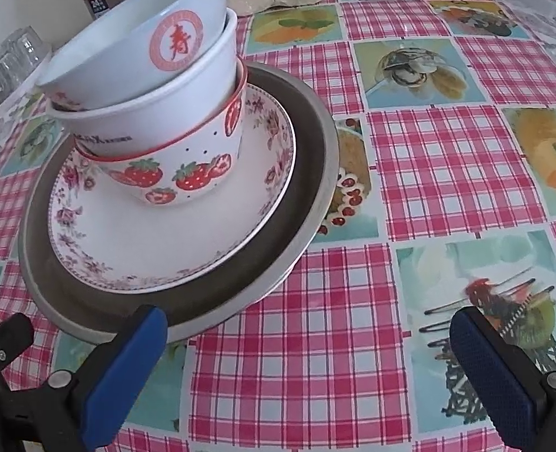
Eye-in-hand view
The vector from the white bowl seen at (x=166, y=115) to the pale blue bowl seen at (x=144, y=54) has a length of 32 mm.
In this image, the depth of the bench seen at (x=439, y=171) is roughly 229 mm.
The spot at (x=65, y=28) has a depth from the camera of 583 mm.
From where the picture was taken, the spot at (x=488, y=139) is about 233 mm away.
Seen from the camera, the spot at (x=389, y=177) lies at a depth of 236 mm.
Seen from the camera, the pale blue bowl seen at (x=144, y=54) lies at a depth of 116 mm.
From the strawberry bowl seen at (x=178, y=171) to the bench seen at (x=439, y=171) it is 180 mm.
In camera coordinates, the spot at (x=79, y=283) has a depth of 174 mm.
